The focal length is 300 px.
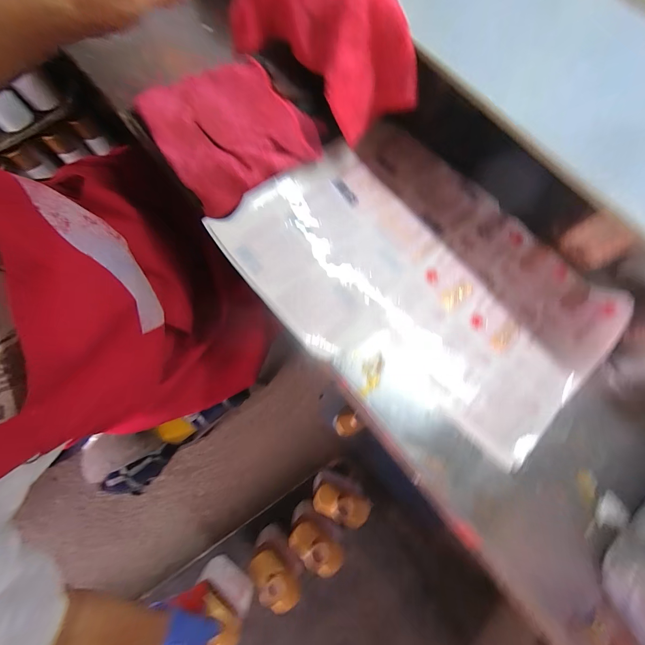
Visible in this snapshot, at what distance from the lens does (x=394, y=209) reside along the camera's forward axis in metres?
0.374

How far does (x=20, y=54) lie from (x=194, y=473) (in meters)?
0.871

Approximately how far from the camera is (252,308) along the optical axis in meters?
0.488

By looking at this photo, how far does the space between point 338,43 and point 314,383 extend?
2.473 feet

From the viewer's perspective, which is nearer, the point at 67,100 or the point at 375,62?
the point at 375,62

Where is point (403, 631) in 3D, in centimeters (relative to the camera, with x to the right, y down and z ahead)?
(18.3, 70.0, 68.0)

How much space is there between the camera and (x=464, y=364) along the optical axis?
12.85 inches

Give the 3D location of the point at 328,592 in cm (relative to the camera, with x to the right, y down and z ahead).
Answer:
(1.4, 62.9, 69.9)

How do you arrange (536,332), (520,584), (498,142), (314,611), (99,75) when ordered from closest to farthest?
(520,584)
(536,332)
(498,142)
(99,75)
(314,611)

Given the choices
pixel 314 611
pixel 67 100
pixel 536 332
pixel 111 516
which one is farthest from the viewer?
pixel 111 516

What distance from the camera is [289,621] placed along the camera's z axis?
0.675 metres

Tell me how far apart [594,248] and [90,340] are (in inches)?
20.65

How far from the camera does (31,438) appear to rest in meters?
0.203

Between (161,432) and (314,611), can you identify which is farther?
(314,611)

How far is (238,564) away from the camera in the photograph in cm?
67.0

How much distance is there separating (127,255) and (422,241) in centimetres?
33.3

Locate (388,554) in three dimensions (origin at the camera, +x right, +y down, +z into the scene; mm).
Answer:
(155, 545, 707)

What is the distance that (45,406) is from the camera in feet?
0.693

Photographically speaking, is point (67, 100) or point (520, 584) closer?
point (520, 584)

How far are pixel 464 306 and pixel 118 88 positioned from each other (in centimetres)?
56.2

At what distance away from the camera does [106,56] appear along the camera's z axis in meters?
0.417

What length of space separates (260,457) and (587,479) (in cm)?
73.8

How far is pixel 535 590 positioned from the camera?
268mm
